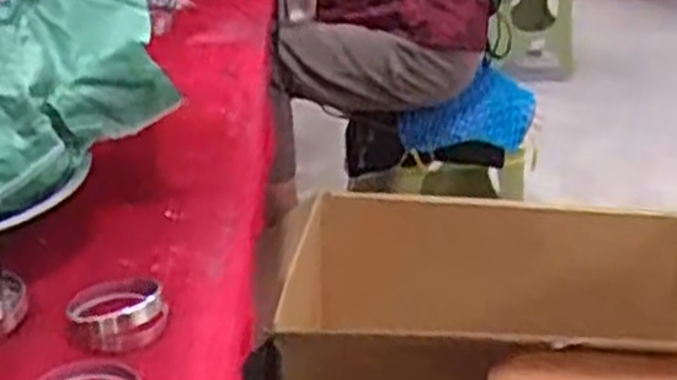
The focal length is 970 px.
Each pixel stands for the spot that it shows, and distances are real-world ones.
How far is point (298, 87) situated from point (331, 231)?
26.5cm

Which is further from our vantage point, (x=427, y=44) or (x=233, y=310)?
(x=427, y=44)

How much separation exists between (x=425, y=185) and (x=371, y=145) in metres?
0.118

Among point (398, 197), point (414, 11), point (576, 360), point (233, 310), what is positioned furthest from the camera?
point (398, 197)

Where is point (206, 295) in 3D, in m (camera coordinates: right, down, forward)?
(-0.097, 0.077, 0.710)

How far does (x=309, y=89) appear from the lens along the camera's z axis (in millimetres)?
1465

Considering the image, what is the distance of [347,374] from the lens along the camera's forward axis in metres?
1.205

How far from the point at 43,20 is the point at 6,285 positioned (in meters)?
0.294

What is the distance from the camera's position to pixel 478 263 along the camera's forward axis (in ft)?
5.454

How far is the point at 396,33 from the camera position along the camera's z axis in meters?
1.419

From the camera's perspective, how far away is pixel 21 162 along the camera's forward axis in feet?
2.513

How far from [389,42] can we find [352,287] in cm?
49.1

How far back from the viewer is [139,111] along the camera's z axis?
2.703 ft

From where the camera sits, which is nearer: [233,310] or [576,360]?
[233,310]

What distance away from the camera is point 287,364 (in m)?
1.212

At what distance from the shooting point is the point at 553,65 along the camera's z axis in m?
2.252

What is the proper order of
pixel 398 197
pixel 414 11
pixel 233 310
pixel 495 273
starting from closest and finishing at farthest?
pixel 233 310 < pixel 414 11 < pixel 398 197 < pixel 495 273

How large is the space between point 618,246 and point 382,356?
0.612 metres

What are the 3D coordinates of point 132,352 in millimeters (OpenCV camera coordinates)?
(-138, 109, 654)

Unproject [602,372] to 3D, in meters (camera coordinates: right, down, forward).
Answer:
(0.294, 0.203, 1.085)

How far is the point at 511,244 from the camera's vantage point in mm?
1607

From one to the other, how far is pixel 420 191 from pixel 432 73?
0.204 metres

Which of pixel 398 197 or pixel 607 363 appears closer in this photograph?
pixel 607 363
